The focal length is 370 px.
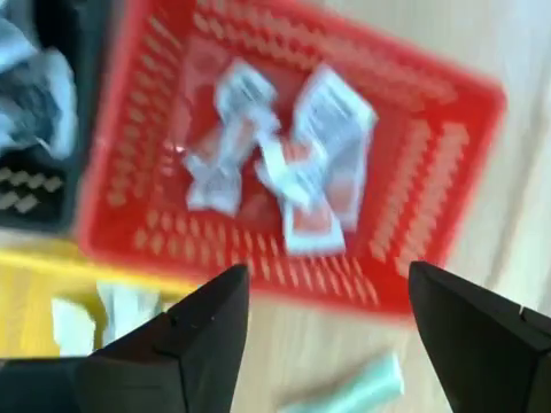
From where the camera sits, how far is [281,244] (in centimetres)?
19.5

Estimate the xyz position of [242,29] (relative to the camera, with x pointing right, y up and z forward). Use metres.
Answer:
(-0.014, 0.077, 0.161)

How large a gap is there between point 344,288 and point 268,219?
55mm

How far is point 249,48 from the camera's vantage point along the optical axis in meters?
0.176

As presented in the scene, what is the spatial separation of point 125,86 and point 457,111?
142mm

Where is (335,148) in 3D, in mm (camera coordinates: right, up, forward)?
(31, 30, 190)

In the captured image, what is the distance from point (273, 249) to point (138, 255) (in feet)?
0.226

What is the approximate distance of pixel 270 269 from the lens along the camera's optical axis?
0.170m

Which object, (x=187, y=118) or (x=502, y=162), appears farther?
(x=502, y=162)

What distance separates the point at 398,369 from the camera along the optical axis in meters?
0.243

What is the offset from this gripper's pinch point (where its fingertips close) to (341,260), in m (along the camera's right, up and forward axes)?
(0.021, -0.010, 0.094)

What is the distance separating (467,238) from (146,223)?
188 millimetres

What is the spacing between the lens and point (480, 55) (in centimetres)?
20.1

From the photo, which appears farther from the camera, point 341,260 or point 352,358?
point 352,358

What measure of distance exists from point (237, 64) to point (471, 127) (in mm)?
113

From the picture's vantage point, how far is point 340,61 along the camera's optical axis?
0.540 ft

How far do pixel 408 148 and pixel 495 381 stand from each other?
151 mm

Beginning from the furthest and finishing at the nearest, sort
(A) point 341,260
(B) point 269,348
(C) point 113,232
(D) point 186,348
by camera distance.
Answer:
1. (B) point 269,348
2. (A) point 341,260
3. (C) point 113,232
4. (D) point 186,348

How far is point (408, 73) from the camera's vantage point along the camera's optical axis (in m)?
0.154

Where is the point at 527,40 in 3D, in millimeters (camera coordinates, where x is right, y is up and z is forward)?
(143, 94, 203)

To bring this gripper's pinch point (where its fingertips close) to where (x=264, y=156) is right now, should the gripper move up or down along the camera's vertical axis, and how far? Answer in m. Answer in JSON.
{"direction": "up", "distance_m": 0.044}

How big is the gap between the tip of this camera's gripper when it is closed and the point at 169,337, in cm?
5.6

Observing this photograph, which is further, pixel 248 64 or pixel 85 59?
pixel 248 64

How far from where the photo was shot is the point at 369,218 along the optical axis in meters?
0.210

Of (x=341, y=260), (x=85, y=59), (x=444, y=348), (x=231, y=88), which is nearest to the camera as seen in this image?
(x=444, y=348)

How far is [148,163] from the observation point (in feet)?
0.584

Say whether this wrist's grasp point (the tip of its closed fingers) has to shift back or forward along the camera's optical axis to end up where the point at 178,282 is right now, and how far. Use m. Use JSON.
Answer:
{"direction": "forward", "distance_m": 0.038}
